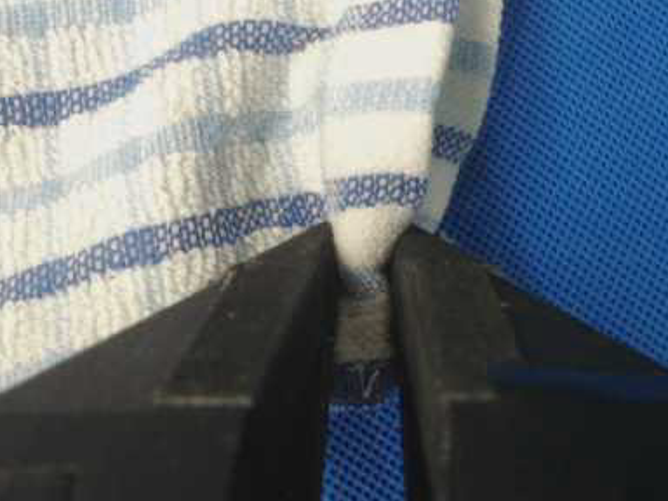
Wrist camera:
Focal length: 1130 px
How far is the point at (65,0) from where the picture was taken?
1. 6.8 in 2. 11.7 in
1.

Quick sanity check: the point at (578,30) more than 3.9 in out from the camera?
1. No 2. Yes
2.

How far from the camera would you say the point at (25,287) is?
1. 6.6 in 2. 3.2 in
1.

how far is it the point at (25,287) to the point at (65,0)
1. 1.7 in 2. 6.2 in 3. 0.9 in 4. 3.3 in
1.

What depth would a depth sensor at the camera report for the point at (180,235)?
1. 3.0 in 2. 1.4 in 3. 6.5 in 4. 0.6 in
3.

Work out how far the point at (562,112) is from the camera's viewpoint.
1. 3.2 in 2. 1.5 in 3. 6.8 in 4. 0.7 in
3.

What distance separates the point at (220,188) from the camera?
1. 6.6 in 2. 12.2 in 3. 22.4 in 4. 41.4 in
1.

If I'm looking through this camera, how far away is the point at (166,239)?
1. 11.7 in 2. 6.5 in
2.

